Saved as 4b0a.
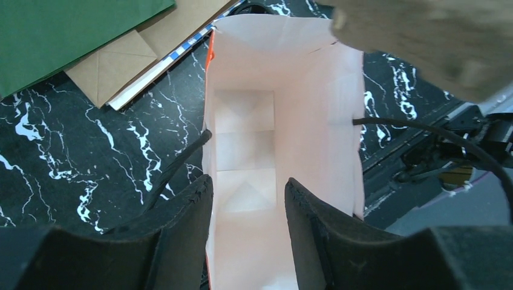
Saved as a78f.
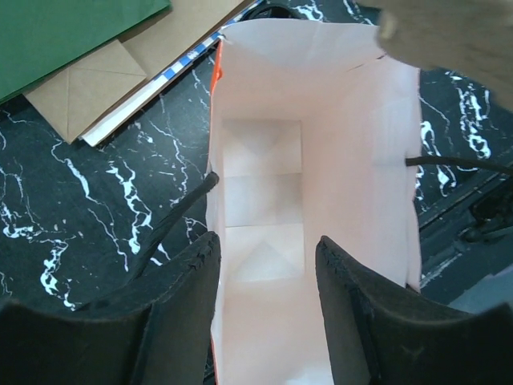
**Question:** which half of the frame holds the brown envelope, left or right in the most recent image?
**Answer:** left

